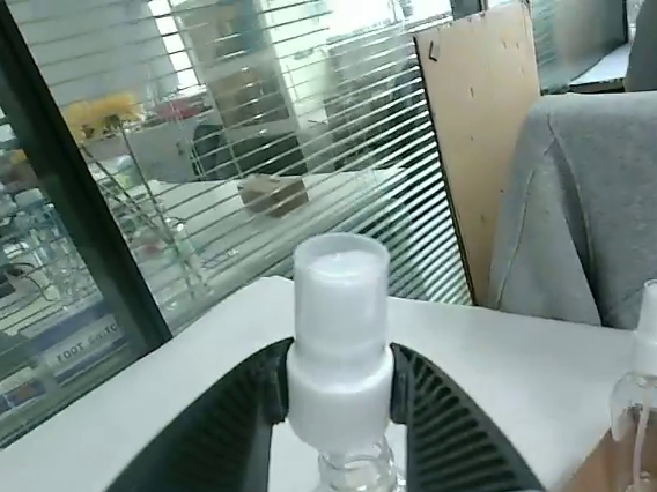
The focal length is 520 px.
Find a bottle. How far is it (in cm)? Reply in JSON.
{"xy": [340, 357], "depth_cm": 11.7}
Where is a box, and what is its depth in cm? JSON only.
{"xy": [590, 491], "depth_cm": 28.8}
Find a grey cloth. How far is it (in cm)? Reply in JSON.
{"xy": [607, 205], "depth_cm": 42.5}
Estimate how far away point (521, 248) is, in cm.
50.6
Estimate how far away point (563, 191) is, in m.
0.443
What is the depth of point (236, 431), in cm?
9.8
